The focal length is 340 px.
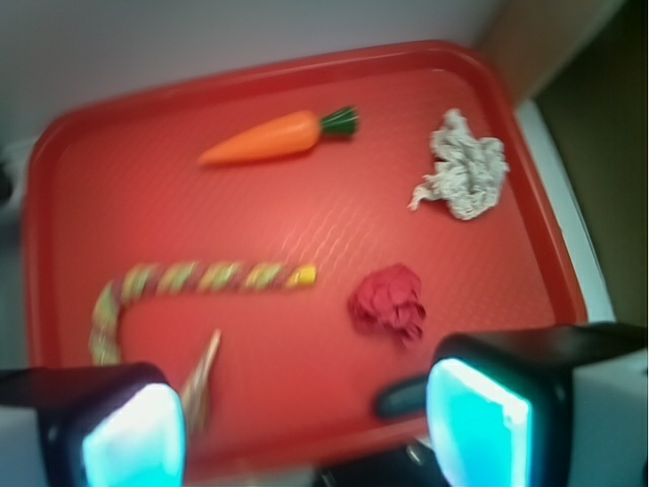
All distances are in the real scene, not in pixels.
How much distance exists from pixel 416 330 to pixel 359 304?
39 mm

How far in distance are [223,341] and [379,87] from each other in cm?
24.8

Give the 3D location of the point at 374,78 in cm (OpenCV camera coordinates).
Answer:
(5.9, -15.1, 29.3)

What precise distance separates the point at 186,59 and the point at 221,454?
11.83 inches

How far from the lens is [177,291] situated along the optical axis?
244mm

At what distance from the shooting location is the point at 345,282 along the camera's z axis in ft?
0.820

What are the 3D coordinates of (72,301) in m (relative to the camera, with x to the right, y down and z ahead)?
(-0.179, 0.041, 0.245)

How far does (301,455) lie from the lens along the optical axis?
0.694ft

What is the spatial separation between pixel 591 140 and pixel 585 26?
96 millimetres

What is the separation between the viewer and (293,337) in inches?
9.47

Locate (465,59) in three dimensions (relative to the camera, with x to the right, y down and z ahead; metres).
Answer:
(0.140, -0.168, 0.285)

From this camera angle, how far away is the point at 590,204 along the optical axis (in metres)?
0.267

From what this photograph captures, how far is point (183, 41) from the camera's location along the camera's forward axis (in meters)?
0.251

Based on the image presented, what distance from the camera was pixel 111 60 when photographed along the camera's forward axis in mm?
245

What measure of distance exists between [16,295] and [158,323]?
0.126 meters

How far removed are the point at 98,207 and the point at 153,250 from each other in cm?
6.1

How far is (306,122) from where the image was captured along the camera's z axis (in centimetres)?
25.9

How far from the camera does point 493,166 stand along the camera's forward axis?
24.3 centimetres

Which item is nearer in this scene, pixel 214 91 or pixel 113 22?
pixel 113 22

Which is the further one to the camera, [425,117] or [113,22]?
[425,117]
